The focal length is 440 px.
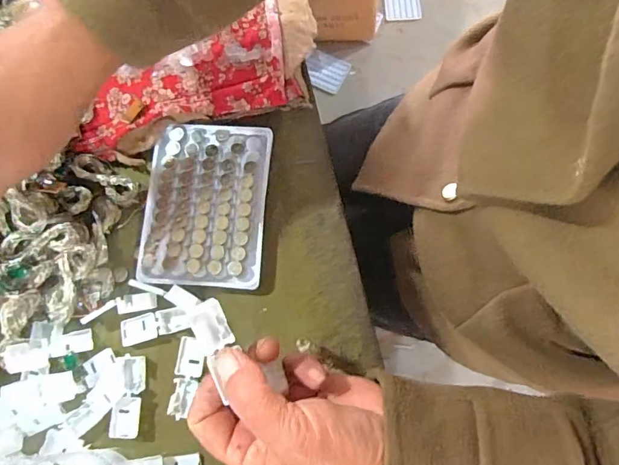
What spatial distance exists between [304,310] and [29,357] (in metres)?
0.198

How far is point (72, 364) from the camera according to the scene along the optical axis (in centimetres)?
31.2

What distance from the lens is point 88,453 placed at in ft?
1.019

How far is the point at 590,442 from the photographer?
0.237 m

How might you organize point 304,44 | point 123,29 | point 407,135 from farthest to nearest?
point 407,135 > point 304,44 > point 123,29

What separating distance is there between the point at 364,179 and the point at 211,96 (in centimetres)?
20.9

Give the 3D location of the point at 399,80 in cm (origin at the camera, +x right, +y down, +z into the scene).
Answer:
(23.2, -39.5, 114.3)

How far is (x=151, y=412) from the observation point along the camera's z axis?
1.046 ft

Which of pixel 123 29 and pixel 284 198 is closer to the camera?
pixel 123 29

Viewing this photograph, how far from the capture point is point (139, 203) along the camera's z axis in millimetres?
345

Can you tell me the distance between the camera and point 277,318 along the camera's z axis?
0.333 m

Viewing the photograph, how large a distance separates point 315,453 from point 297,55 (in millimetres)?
286

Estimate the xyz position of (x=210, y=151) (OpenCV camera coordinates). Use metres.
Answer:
(-0.078, -0.063, 0.348)

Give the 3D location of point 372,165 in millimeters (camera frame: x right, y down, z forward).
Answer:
(72, -77, 505)

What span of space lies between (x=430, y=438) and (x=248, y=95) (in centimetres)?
27.5

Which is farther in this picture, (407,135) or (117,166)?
(407,135)

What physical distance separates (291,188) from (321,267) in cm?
6.9

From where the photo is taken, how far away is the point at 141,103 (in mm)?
347

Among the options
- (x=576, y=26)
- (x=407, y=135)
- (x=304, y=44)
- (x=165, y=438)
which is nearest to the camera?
(x=576, y=26)

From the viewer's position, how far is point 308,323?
328mm

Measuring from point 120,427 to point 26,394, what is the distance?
0.072 m

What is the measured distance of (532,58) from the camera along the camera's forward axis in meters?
0.236
